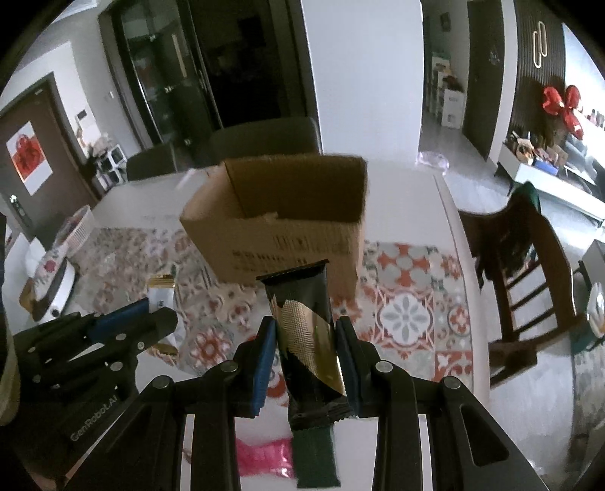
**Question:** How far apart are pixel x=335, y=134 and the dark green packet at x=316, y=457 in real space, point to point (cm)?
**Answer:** 142.1 cm

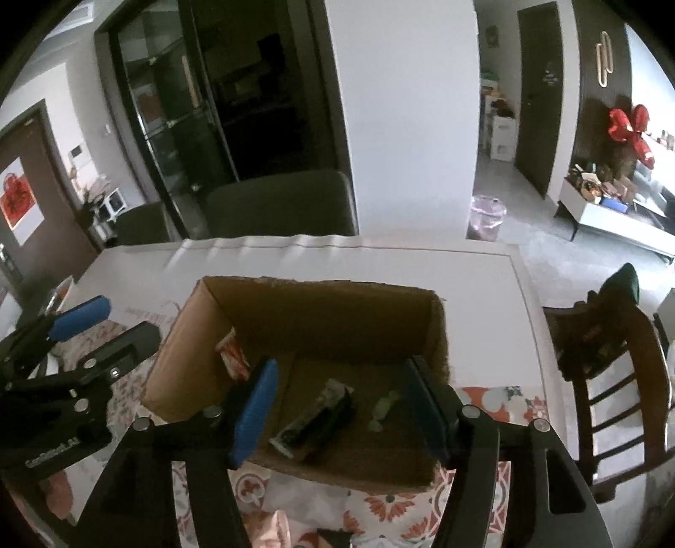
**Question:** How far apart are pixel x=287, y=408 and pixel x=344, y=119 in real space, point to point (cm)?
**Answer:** 111.5 cm

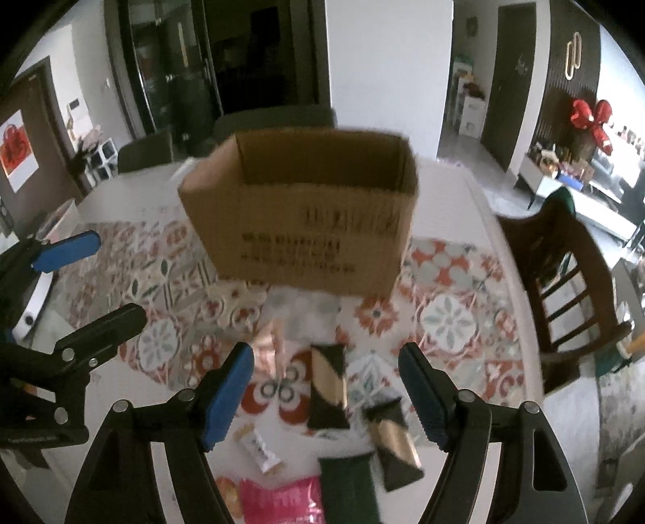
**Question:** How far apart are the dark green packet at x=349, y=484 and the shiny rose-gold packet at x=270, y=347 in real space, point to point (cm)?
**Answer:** 15.4 cm

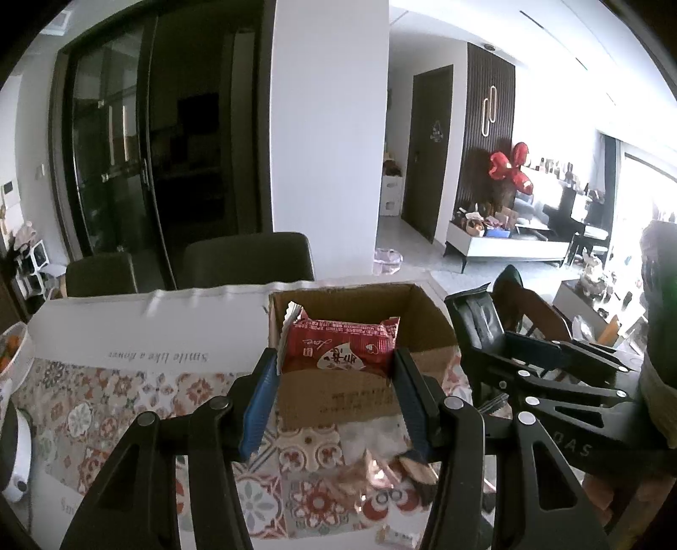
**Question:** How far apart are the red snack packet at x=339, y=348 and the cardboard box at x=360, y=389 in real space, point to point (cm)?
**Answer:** 21.2 cm

